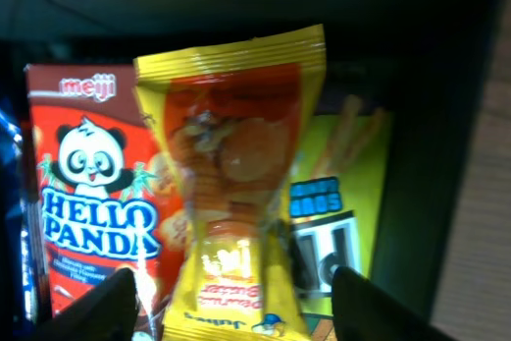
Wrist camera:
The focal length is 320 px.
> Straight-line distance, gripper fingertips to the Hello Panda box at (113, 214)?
approx 6.4 cm
